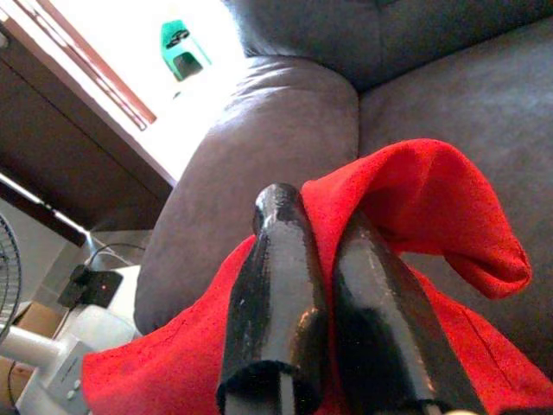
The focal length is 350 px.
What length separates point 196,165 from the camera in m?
0.53

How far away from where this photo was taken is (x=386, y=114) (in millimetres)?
582

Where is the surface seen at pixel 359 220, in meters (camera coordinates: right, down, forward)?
(0.017, 0.004, 0.070)

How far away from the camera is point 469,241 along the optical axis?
8.1 cm

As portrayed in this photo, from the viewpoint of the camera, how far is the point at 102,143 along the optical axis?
1110 millimetres

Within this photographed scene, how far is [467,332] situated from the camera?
0.09m

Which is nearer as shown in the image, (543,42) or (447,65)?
(543,42)

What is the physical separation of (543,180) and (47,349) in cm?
84.5

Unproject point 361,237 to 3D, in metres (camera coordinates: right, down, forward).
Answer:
(0.016, 0.007, 0.065)

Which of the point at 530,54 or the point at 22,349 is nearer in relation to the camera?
the point at 530,54

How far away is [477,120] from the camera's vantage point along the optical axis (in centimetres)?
45.6

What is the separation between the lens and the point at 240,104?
0.60 metres

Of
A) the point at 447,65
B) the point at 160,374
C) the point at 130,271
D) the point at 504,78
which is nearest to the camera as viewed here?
the point at 160,374

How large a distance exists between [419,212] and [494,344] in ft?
0.14

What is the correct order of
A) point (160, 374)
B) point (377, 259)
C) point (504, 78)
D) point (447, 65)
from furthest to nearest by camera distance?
1. point (447, 65)
2. point (504, 78)
3. point (160, 374)
4. point (377, 259)

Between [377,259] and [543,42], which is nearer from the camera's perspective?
[377,259]

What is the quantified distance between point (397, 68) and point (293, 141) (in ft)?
0.94

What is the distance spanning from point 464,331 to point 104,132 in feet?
3.77

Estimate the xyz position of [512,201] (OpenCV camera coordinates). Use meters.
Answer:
(0.259, 0.001, 0.371)

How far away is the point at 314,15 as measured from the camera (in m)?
0.62

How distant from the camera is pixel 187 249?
410 millimetres

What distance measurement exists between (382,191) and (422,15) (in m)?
0.63

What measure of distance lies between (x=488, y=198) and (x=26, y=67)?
117.1 cm
